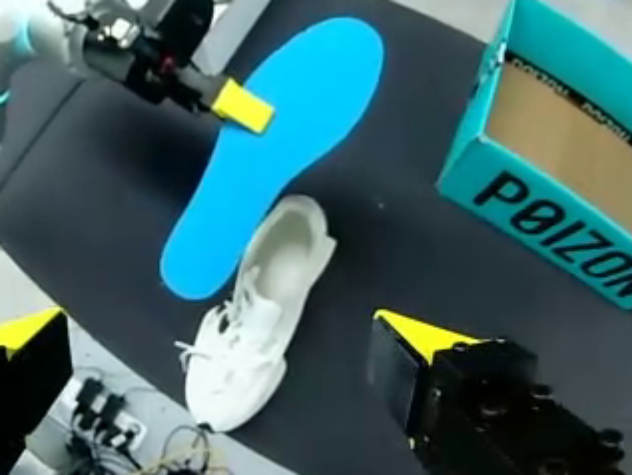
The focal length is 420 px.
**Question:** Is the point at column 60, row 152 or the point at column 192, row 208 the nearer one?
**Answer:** point at column 192, row 208

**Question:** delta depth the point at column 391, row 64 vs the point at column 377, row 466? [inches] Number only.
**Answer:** 5.2

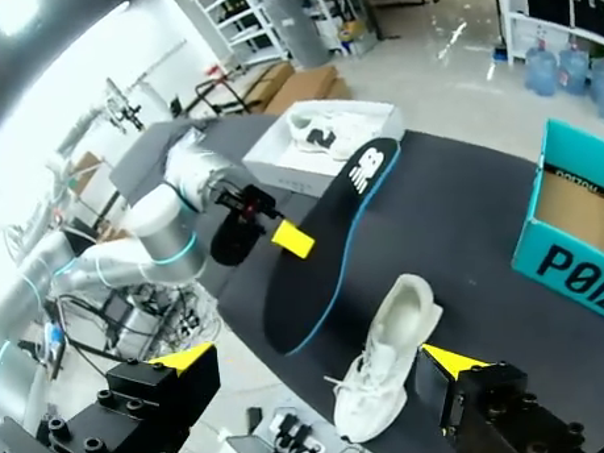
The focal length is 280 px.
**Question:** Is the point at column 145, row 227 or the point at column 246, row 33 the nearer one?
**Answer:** point at column 145, row 227

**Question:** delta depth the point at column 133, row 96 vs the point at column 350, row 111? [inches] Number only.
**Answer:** 93.4

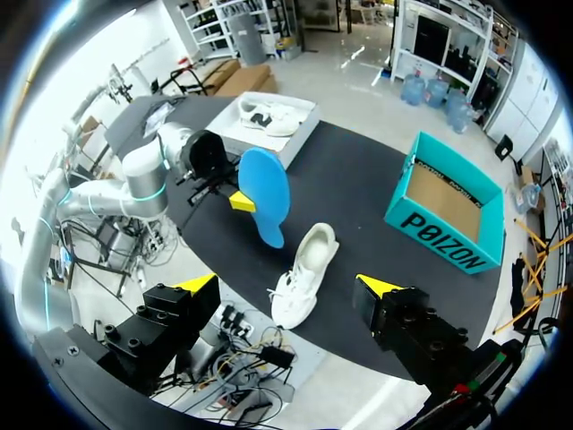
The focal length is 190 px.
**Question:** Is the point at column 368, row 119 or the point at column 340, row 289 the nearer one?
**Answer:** point at column 340, row 289

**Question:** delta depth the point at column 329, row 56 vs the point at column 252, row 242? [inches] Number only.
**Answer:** 76.0

